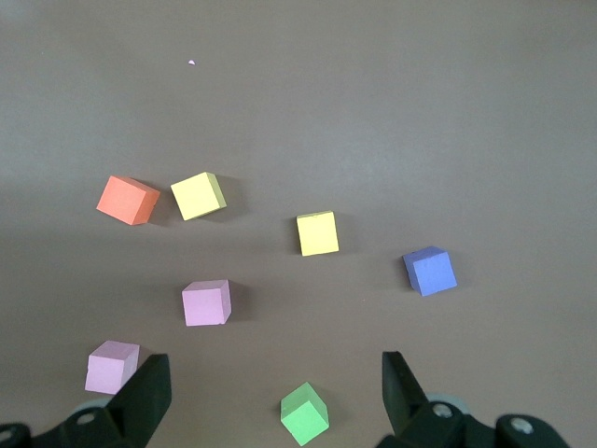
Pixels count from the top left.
Relative to where the gripper currently aims, the yellow cube at (198,193) lies six inches to the left and two inches up.
Along where the gripper points, the separation between its tips and the yellow cube at (198,193) is sixteen inches.
